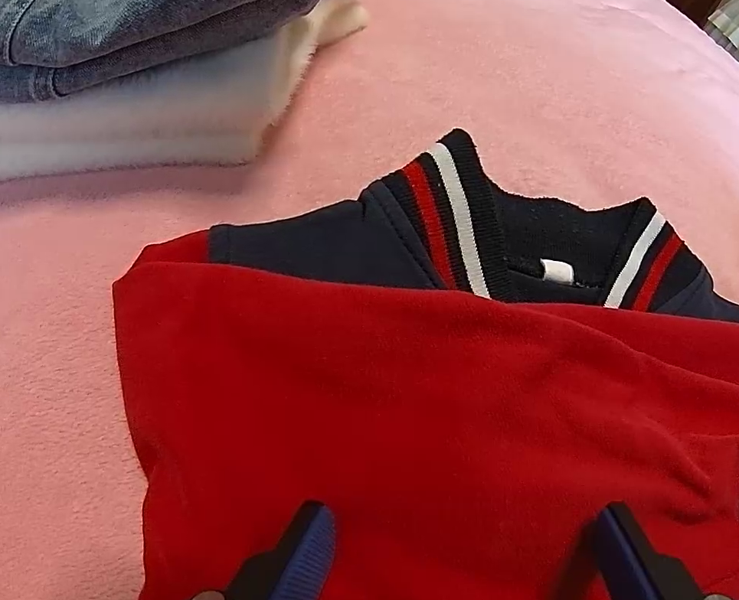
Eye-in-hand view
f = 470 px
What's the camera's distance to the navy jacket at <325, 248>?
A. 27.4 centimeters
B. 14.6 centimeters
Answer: B.
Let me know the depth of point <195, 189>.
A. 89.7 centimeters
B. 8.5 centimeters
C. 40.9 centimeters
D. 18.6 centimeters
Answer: D.
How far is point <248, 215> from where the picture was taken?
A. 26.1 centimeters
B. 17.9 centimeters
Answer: B.
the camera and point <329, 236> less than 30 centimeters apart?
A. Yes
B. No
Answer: A.
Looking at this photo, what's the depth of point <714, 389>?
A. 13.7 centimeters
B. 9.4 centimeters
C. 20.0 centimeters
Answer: A.
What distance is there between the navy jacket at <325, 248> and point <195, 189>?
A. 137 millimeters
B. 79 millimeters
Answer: B.
